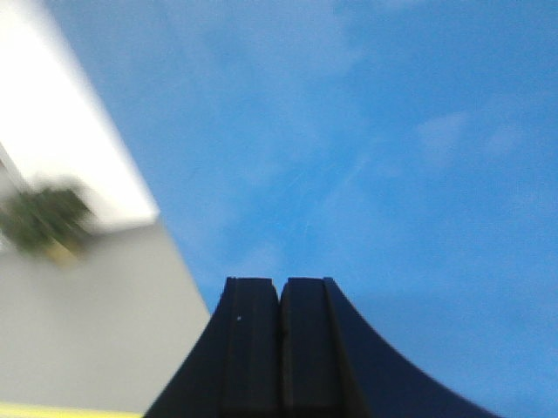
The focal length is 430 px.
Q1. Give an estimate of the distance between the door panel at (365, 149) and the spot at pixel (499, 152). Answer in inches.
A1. That's roughly 2.7 in.

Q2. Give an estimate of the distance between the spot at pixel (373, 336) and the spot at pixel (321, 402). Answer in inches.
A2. That's roughly 0.8 in.

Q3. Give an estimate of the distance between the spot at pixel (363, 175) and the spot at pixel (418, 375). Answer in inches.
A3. That's roughly 7.4 in.

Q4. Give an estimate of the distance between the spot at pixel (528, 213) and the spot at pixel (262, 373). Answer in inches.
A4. That's roughly 8.7 in.

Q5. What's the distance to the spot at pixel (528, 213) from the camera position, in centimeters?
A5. Estimated at 24.3 cm.

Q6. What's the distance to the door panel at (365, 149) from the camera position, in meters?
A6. The depth is 0.248 m.

